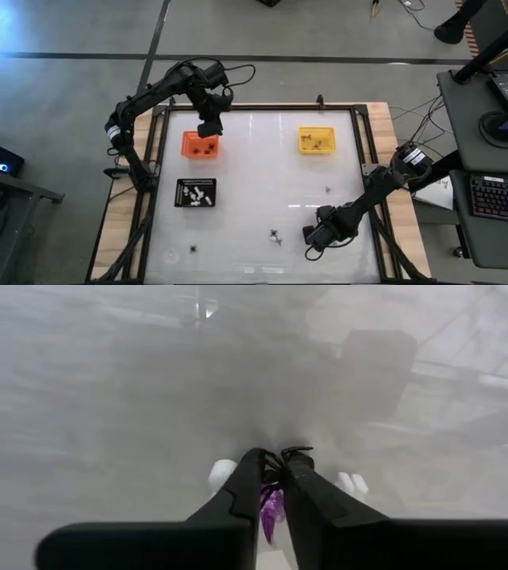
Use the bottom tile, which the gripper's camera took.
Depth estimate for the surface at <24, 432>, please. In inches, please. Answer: 3.7 in, roughly.
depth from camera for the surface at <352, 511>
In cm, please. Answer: About 6.3 cm.
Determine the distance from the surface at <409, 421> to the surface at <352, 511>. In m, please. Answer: It comes to 0.063 m.
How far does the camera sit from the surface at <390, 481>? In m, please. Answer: Approximately 0.117 m.
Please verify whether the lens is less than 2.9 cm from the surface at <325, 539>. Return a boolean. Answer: false
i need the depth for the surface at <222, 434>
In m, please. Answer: 0.102 m, roughly.
